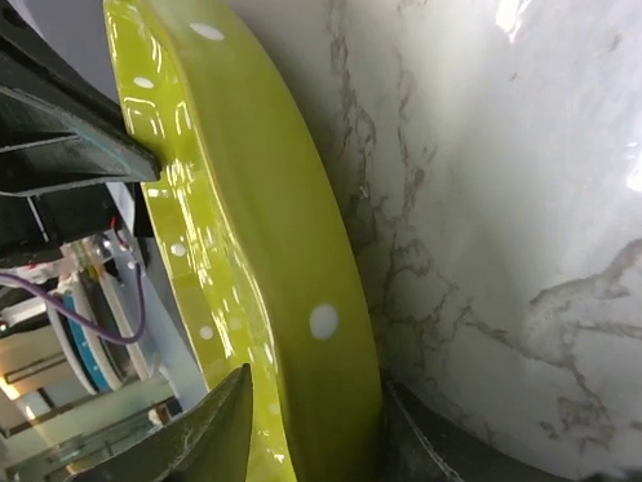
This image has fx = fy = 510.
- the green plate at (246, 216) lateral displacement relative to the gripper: left by 1.2 centimetres
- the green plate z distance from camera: 9.9 centimetres
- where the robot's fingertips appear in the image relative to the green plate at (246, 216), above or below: below
